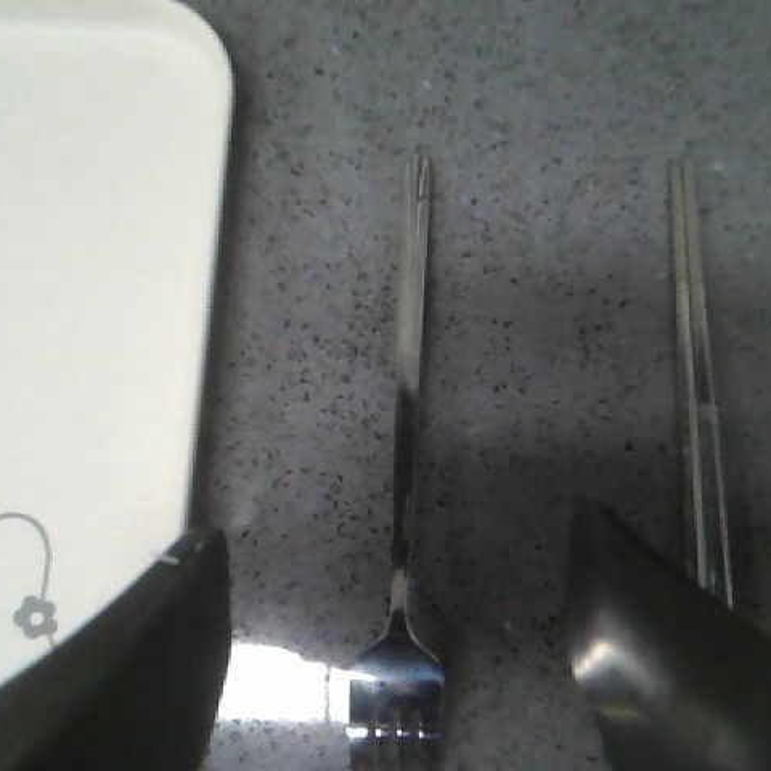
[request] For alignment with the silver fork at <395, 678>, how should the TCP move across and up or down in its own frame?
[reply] 0.2 cm left / 8.1 cm down
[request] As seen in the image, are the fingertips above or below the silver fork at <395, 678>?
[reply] above
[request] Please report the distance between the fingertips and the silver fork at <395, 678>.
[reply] 10.8 cm
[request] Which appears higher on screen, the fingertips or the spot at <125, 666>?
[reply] the fingertips
